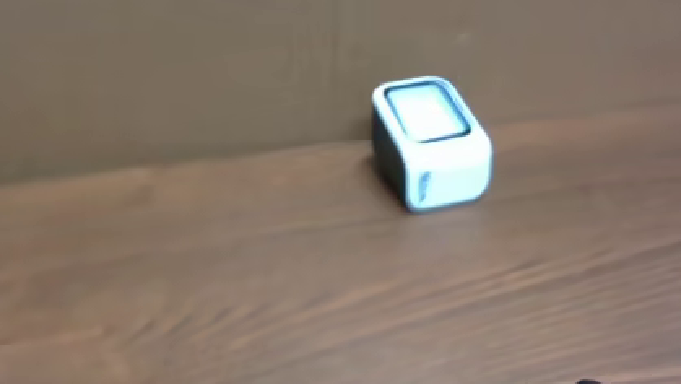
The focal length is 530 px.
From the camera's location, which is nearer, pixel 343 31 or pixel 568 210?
pixel 568 210

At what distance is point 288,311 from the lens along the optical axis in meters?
0.420

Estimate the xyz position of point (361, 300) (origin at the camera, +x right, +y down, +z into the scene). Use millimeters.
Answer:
(16, 89, 434)

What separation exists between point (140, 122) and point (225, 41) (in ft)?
0.447

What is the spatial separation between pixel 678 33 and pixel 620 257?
1.237 ft

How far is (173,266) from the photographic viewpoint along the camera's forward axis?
0.460 m

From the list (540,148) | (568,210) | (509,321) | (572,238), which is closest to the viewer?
(509,321)

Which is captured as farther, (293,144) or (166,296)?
(293,144)

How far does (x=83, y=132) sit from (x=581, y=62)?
607mm

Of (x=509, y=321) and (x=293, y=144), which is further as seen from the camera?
(x=293, y=144)

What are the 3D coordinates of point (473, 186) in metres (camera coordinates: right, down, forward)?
(0.129, -0.005, 0.542)

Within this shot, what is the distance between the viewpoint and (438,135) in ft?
1.735

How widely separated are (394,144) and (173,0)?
269mm

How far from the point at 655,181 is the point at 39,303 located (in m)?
0.614

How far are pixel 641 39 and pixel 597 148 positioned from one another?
164 millimetres

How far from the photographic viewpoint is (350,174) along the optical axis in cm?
59.2

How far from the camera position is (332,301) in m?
0.430

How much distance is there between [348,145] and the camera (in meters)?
0.645

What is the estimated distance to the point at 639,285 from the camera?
458 mm

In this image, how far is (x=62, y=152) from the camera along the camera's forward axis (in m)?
0.590

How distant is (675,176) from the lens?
1.961ft

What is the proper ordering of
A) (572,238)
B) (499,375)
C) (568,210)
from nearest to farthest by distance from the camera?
(499,375)
(572,238)
(568,210)

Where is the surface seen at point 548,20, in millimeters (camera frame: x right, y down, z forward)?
(238, -198, 656)
